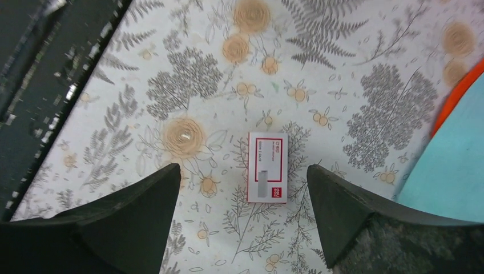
Is the separation between the small white-and-pink box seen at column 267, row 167 and the tool tip below 200 millimetres? (Y/N)
Y
